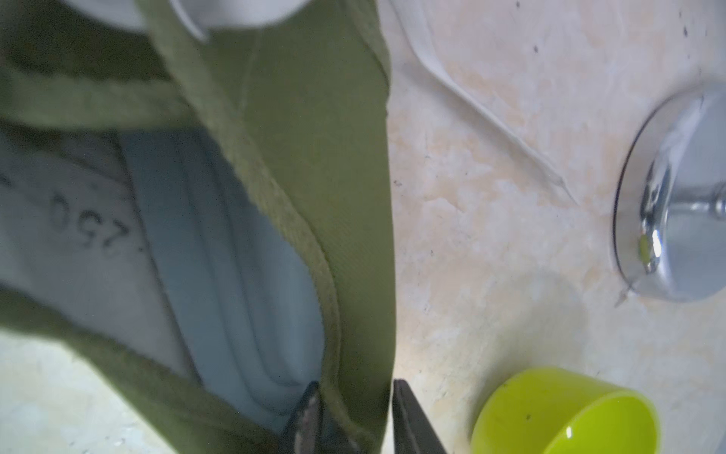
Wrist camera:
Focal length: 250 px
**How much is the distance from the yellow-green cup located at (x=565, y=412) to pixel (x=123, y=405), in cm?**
approx 20.6 cm

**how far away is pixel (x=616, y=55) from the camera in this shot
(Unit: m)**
I'd estimate 0.162 m.

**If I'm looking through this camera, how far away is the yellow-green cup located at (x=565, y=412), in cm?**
12.7 cm.

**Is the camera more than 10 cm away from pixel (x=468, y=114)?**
yes

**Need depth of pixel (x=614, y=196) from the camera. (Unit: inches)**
That's 7.1 in.

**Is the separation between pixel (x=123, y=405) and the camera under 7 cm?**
no

